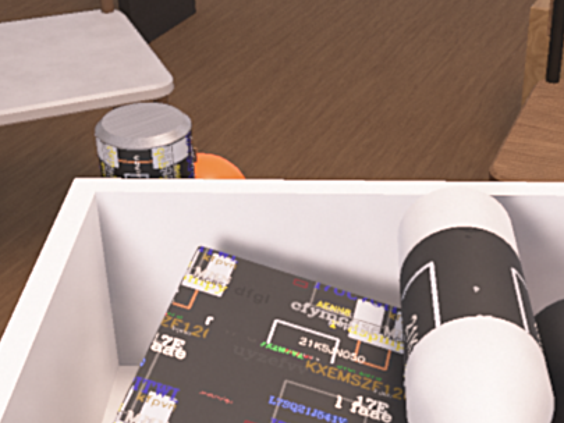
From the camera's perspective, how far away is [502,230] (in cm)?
51.5

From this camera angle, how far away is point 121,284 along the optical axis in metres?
0.612

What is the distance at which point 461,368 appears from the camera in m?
0.418

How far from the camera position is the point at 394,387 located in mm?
511

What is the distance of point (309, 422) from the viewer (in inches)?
19.06

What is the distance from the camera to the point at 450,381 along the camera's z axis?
41.7 centimetres

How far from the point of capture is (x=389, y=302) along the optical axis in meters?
0.608

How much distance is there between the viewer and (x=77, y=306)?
547mm

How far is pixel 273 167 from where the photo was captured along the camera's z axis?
8.797 feet
